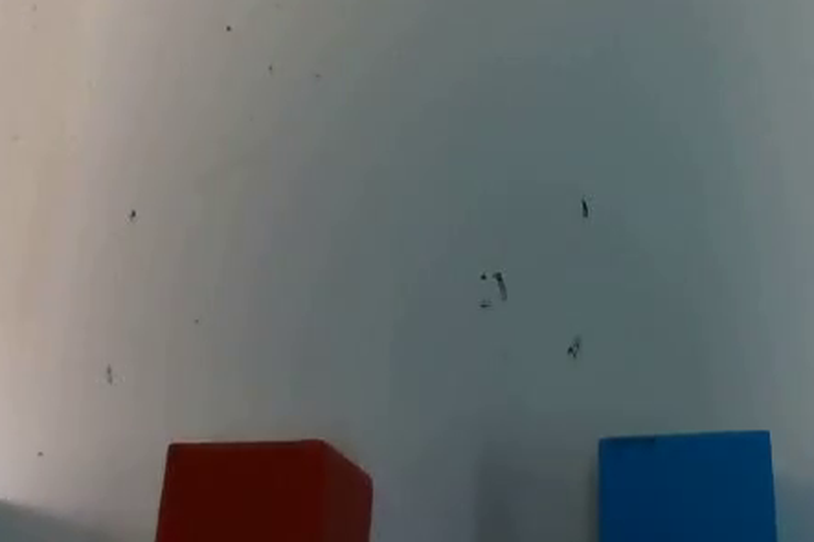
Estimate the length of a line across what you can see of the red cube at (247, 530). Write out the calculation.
True span: about 6.9 cm
Opposite edges: (156, 526), (371, 536)
Span in the image = sqrt((371 - 156)^2 + (536 - 526)^2) = 215 px
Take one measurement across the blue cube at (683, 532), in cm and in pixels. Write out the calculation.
True span: about 5.1 cm
Opposite edges: (596, 537), (776, 528)
Span in the image = sqrt((776 - 596)^2 + (537 - 528)^2) = 180 px
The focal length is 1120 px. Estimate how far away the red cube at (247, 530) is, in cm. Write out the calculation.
Depth = focal length * true span / span in the image = 1120 * 6.9 / 215 = 35.9 cm
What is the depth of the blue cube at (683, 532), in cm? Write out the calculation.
Depth = focal length * true span / span in the image = 1120 * 5.1 / 180 = 31.7 cm
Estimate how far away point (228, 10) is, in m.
0.471
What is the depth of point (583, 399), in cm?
38.9
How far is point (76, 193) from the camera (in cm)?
45.0
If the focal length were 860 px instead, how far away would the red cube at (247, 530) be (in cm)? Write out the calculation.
Depth = focal length * true span / span in the image = 860 * 6.9 / 215 = 27.6 cm
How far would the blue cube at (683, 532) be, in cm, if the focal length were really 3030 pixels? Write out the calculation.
Depth = focal length * true span / span in the image = 3030 * 5.1 / 180 = 85.8 cm
